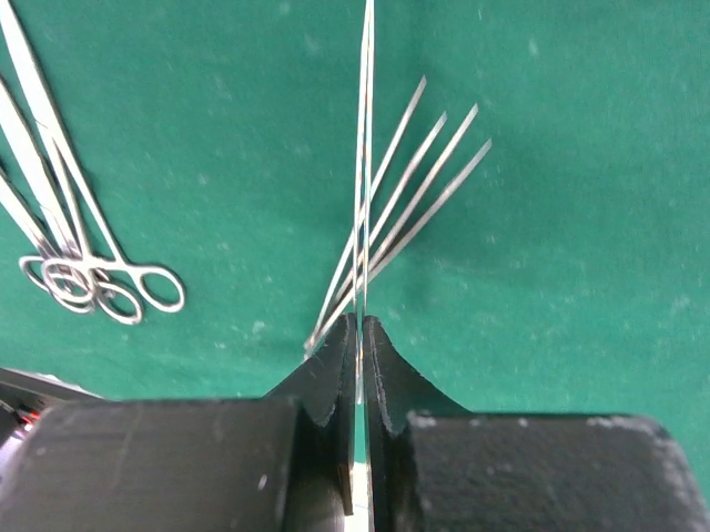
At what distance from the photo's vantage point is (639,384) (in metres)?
0.185

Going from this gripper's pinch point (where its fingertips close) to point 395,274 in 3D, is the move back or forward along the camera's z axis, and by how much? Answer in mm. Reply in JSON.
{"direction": "forward", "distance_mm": 27}

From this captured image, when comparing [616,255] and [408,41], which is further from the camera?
[616,255]

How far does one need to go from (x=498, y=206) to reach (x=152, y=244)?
151mm

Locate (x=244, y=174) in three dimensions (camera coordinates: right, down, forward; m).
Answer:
(-0.044, -0.036, 0.161)

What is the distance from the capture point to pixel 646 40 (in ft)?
0.356

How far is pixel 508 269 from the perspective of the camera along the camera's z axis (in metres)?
0.162

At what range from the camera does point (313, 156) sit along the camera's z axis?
5.91 inches

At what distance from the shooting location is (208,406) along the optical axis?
0.112 feet

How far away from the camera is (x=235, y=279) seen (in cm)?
20.0

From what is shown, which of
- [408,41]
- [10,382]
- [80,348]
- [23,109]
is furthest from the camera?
[10,382]

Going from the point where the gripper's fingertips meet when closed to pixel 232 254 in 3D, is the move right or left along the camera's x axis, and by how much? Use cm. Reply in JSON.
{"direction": "left", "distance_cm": 5.6}

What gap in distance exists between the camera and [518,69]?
0.391 ft

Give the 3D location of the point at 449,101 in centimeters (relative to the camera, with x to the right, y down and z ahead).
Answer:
(2.5, -5.1, 12.8)

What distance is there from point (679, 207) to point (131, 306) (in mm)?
246

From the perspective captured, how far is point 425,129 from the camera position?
13.6 centimetres

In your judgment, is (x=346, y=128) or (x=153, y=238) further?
(x=153, y=238)

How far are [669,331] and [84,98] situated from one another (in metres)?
0.232

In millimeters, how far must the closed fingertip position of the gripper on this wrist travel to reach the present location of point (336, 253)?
38

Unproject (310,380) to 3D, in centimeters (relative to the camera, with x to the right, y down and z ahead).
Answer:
(-1.1, 2.2, 8.8)

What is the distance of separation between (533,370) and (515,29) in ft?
0.455

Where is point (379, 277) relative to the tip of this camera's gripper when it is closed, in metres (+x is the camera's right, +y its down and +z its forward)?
(0.008, -0.016, 0.030)

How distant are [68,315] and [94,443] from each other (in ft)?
0.882

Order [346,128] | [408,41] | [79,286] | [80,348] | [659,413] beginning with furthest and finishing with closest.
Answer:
[80,348] → [79,286] → [659,413] → [346,128] → [408,41]

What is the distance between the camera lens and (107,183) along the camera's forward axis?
17.9 centimetres

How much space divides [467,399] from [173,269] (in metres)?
0.157

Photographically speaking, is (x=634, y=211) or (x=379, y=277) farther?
(x=379, y=277)
